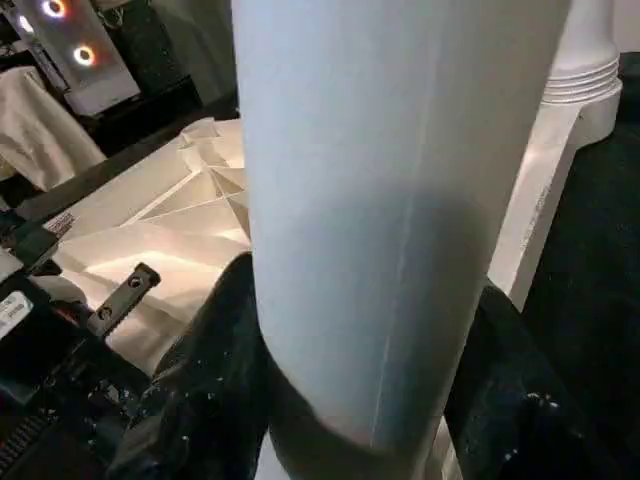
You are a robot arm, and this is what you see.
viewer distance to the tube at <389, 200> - 4.8 centimeters
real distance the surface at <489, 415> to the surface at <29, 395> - 19.4 centimeters
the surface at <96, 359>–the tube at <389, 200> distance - 20.0 centimeters
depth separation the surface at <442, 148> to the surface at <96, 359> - 15.1 centimeters
